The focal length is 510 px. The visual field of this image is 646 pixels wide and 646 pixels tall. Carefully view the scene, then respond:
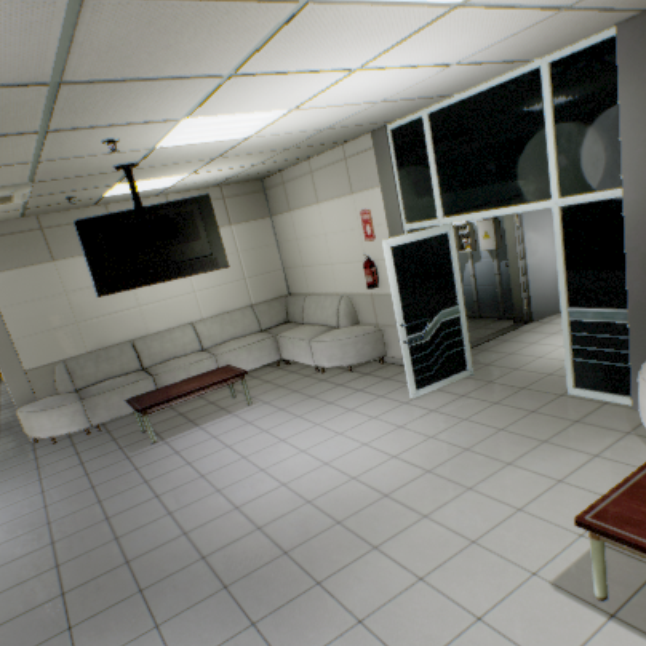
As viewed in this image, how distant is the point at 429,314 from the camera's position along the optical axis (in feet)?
20.8

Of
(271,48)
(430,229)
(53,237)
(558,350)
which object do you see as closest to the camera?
(271,48)

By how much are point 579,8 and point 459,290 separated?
3.33 metres

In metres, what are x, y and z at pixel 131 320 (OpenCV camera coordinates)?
(-3.23, 0.02, 8.93)

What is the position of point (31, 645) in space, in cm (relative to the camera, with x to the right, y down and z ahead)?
(-201, 224, 340)

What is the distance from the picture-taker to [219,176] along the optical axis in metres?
8.27

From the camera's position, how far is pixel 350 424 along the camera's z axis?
19.6 feet

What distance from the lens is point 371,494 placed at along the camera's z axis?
4.32 m

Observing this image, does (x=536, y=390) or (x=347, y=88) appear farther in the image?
(x=536, y=390)

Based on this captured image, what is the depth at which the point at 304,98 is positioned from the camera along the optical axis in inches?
175

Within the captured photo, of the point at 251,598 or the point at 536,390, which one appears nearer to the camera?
the point at 251,598

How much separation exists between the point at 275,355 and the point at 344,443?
406 cm

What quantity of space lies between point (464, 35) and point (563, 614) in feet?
12.2

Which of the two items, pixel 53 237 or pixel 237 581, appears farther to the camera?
pixel 53 237

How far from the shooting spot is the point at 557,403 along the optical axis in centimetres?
527

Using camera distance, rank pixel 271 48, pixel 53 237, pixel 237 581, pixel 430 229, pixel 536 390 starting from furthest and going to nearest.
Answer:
pixel 53 237 → pixel 430 229 → pixel 536 390 → pixel 237 581 → pixel 271 48

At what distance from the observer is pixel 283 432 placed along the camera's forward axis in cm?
621

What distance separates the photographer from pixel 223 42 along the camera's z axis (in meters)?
2.87

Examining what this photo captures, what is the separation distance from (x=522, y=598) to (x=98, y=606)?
300cm

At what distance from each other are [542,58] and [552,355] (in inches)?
141

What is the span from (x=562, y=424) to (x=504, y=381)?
1.47 metres

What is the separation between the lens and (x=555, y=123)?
16.1 ft

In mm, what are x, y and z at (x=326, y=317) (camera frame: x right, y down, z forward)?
(89, -40, 8830)
